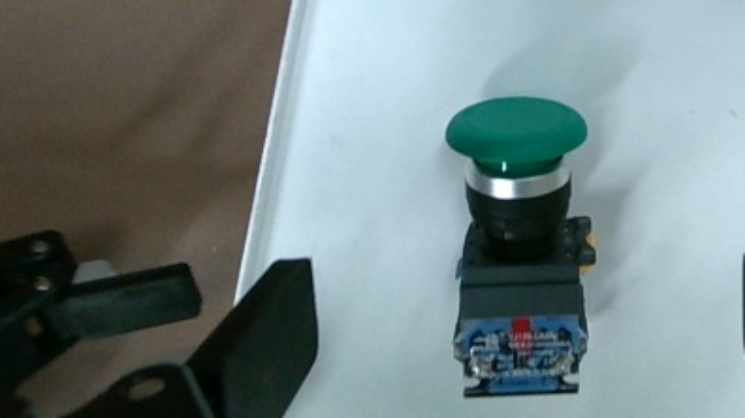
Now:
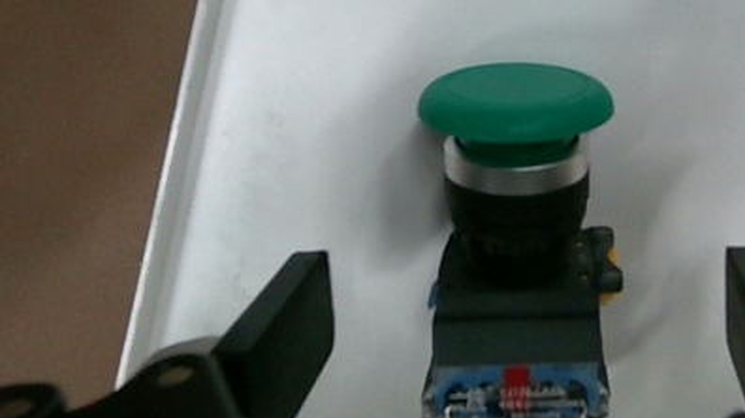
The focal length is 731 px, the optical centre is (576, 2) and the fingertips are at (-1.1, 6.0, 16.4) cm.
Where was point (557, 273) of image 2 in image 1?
[549, 251]
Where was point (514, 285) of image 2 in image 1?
[517, 260]
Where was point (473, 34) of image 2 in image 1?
[484, 73]
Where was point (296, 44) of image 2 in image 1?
[351, 85]
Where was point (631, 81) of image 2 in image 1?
[602, 107]
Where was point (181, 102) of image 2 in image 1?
[269, 132]
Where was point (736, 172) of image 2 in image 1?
[683, 173]
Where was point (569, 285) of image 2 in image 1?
[557, 260]
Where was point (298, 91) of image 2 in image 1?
[353, 119]
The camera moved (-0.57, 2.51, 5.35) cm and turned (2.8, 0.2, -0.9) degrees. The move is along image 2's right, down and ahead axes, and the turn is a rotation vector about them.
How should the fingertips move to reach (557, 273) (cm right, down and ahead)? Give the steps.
Match in image 1: (549, 251)
Lens distortion: small
Without the rotation = (549, 251) rotated by (-2.8, -0.2, 0.9) degrees = (542, 291)
Parallax in y = 291 - 273 = 18 px
Pixels from centre = 291 - 2 = 289 px
Depth = (focal length × move down - pixels from centre × move ahead) / parallax = (731 × 2.51 - 289 × 5.35) / 18 = (1834.81 - 1546.15) / 18 = 288.66 / 18 = 16.0 cm
Right of the camera = (x - centre x) × depth / focal length = (557 - 576) × 16.0 / 731 = -0.4 cm
Down from the camera = (y - centre y) × depth / focal length = (273 - 2) × 16.0 / 731 = 5.9 cm
Offset = (right, down, depth) - fingertips = (-0.4, 5.9, 16.0) - (-1.1, 6.0, 16.4) = (0.7, -0.1, -0.4) cm
Would the fingertips close on that exact spot? yes
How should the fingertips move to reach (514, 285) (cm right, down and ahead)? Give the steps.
Match in image 1: (517, 260)
Lens distortion: small, but the parallax is too slight for a reliable depth
Depth by eye ≈ 14.6 cm
Right of the camera = (x - centre x) × depth / focal length = (514 - 576) × 14.6 / 731 = -1.2 cm
Down from the camera = (y - centre y) × depth / focal length = (285 - 2) × 14.6 / 731 = 5.7 cm
Offset = (right, down, depth) - fingertips = (-1.2, 5.7, 14.6) - (-1.1, 6.0, 16.4) = (-0.1, -0.3, -1.8) cm
Would the fingertips close on that exact spot? yes
